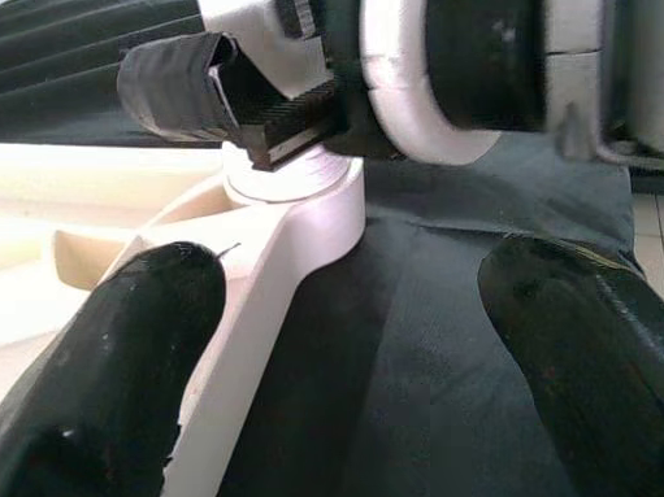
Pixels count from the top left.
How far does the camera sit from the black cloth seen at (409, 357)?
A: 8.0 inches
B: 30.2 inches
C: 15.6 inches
A

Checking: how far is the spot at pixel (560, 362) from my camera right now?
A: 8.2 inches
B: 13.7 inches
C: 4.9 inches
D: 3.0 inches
D

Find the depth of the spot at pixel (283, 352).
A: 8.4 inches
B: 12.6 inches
A

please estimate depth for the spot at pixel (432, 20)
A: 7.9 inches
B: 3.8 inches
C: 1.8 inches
B

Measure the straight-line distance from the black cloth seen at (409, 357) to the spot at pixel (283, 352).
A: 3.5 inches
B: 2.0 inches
B

